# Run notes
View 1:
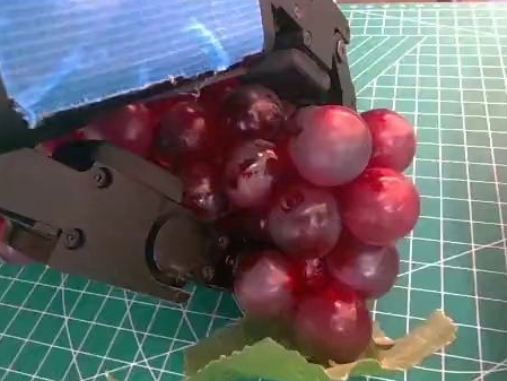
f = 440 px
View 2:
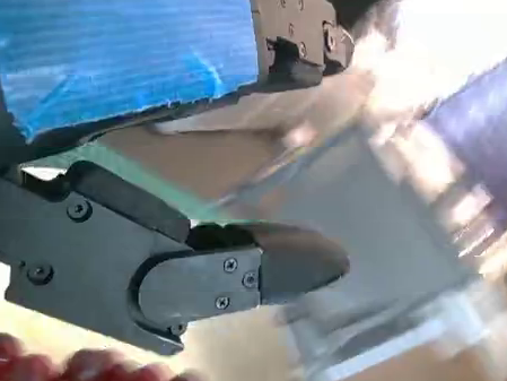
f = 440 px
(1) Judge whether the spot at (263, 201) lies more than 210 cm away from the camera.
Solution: No.
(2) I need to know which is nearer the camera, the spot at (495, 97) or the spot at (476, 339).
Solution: The spot at (476, 339).
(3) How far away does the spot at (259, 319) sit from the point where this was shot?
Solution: 35.2 cm.
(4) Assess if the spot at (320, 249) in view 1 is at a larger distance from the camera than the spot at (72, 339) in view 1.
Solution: No.
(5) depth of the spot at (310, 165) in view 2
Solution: 108.1 cm.
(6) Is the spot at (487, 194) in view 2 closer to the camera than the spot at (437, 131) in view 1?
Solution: No.
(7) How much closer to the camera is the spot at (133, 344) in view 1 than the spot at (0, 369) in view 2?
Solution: 6.5 cm.
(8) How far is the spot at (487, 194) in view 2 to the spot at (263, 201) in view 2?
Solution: 78.5 cm.
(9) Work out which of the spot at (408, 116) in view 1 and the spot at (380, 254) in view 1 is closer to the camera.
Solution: The spot at (380, 254) in view 1.
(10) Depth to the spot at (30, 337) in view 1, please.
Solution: 14.1 cm.
